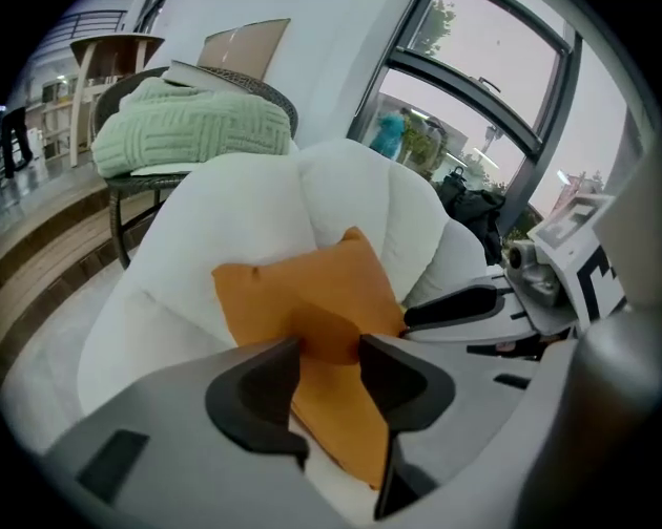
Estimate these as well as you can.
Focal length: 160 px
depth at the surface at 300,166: 23.1 centimeters.
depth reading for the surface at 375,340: 9.8 centimeters.
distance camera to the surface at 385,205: 33.5 centimeters.
